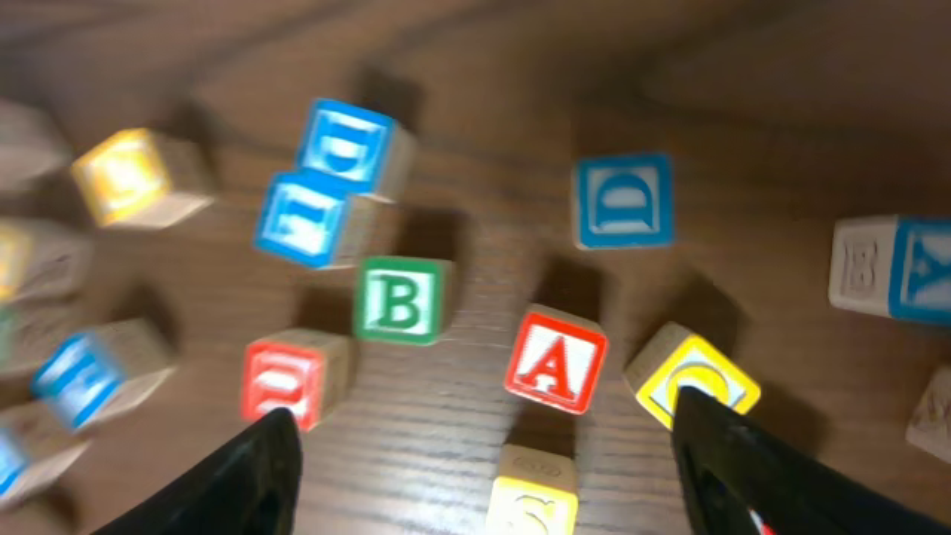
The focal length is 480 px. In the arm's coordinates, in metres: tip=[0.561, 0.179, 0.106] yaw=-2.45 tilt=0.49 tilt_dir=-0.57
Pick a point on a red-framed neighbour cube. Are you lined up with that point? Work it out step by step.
Red-framed neighbour cube: at (559, 351)
Going straight down, the gripper lands at: (506, 373)
Gap right in the image ≈ 0.018 m
Gap up in the image ≈ 0.009 m
Image right, in the arm's axes = (cos(yaw), sin(yaw)) = (cos(-2.45), sin(-2.45)) = (-0.770, -0.638)
Image up, in the arm's axes = (-sin(yaw), cos(yaw)) = (0.638, -0.770)
Move = gap right * image right + gap up * image up = 0.018 * (-0.770, -0.638) + 0.009 * (0.638, -0.770) = (-0.008, -0.018) m
New position = tip + move = (0.561, 0.179) + (-0.008, -0.018) = (0.553, 0.161) m
Length of the move = sqrt((-0.008)^2 + (-0.018)^2) = 0.01970 m
Lined up (within 0.02 m)? 0.01970 < 0.02, so yes
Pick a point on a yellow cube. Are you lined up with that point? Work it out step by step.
Yellow cube: at (140, 176)
Going straight down, the gripper lands at: (506, 373)
Gap right in the image ≈ -0.145 m
Gap up in the image ≈ 0.074 m
Image right, in the arm's axes = (cos(yaw), sin(yaw)) = (cos(-2.45), sin(-2.45)) = (-0.770, -0.638)
Image up, in the arm's axes = (-sin(yaw), cos(yaw)) = (0.638, -0.770)
Move = gap right * image right + gap up * image up = -0.145 * (-0.770, -0.638) + 0.074 * (0.638, -0.770) = (0.159, 0.036) m
New position = tip + move = (0.561, 0.179) + (0.159, 0.036) = (0.720, 0.215) m
Length of the move = sqrt(0.159^2 + 0.036^2) = 0.163 m
Lined up (within 0.02 m)? 0.163 >= 0.02, so no
